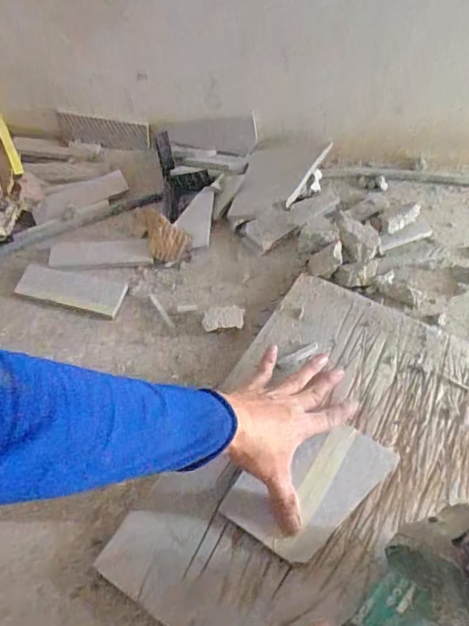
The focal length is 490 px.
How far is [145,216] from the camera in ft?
2.405

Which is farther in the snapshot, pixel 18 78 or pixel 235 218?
pixel 18 78

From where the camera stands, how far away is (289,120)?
0.740m

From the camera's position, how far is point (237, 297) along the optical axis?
2.166 ft

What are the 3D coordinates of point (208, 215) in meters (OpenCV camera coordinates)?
(-0.038, -0.143, 0.717)

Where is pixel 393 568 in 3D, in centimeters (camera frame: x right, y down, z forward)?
(13.1, 21.2, 40.7)

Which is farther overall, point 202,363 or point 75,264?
point 75,264

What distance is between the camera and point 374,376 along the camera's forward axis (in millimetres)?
568

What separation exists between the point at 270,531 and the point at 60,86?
76.4 centimetres

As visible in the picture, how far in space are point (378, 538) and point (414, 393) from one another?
0.165 m

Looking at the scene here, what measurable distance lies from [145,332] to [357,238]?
1.015 ft

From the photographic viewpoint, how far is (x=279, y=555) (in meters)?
0.460

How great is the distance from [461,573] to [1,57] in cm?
90.8

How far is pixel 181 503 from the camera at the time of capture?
19.30 inches

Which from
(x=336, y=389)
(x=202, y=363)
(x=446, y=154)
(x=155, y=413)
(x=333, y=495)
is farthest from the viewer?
(x=446, y=154)

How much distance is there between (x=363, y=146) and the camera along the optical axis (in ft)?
2.524

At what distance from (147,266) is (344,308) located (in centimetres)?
27.6

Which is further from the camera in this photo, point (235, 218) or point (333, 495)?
point (235, 218)

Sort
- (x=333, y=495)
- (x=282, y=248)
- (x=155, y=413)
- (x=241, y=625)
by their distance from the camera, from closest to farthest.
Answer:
(x=155, y=413) → (x=241, y=625) → (x=333, y=495) → (x=282, y=248)

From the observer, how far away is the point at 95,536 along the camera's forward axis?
0.496m

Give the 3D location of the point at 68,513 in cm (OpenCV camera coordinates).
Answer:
(-17.5, 21.1, 50.9)

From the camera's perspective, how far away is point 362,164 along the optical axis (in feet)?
2.603

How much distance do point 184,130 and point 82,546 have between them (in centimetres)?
62.7
